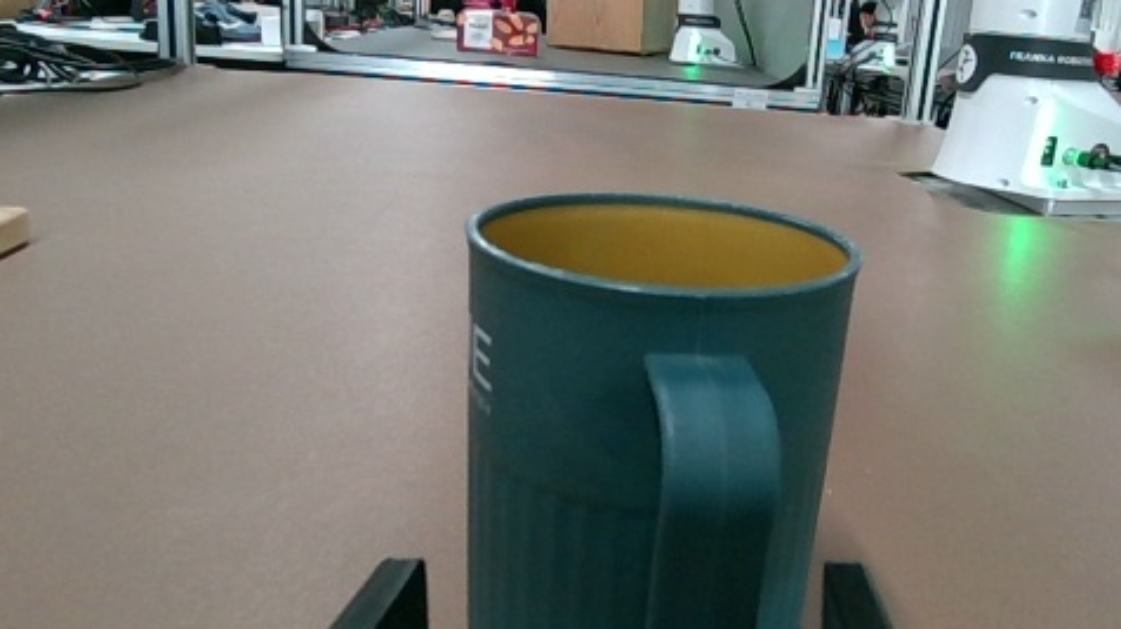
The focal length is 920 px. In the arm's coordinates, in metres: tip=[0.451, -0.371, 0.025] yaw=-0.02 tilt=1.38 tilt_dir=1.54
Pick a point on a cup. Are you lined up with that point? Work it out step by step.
Cup: pixel (604, 474)
Spot straight below the gripper: (626, 595)
Gap right in the image ≈ -0.005 m
Gap up in the image ≈ -0.003 m
Image right, in the arm's axes = (cos(yaw), sin(yaw)) = (cos(-0.02), sin(-0.02)) = (1.000, -0.020)
Image up, in the arm's axes = (-sin(yaw), cos(yaw)) = (0.020, 1.000)
Move = gap right × image right + gap up × image up = -0.005 × (1.000, -0.020) + (-0.003) × (0.020, 1.000) = (-0.005, -0.003) m
Goal = tip + move = (0.451, -0.371) + (-0.005, -0.003) = (0.446, -0.374) m
Distance to move = √((-0.005)² + (-0.003)²) = 0.006 m
Lined up (within 0.02 m)? 0.006 < 0.02, so yes
